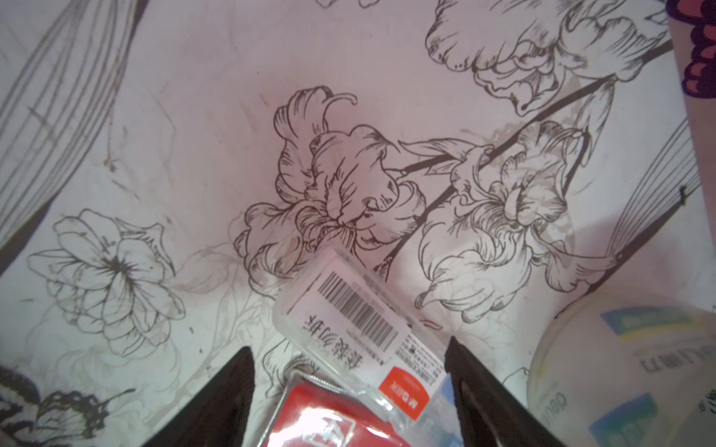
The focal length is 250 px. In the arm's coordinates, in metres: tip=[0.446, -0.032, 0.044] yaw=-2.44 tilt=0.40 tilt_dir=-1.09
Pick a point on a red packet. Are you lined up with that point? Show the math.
Red packet: pixel (319, 418)
Going straight down, the gripper lands at: (345, 342)
Error right in the picture ≈ -0.013 m
Error up in the picture ≈ -0.044 m
Picture right, in the arm's axes = (cos(yaw), sin(yaw)) = (cos(-2.44), sin(-2.44)) = (-0.764, -0.645)
Picture up, in the arm's axes = (-sin(yaw), cos(yaw)) = (0.645, -0.764)
Move = error right × picture right + error up × picture up = -0.013 × (-0.764, -0.645) + (-0.044) × (0.645, -0.764) = (-0.018, 0.042) m
New position = tip + move = (0.446, -0.032) + (-0.018, 0.042) = (0.428, 0.010) m
Distance to move = √((-0.018)² + 0.042²) = 0.046 m
Lined up (within 0.02 m)? 0.046 ≥ 0.02, so no
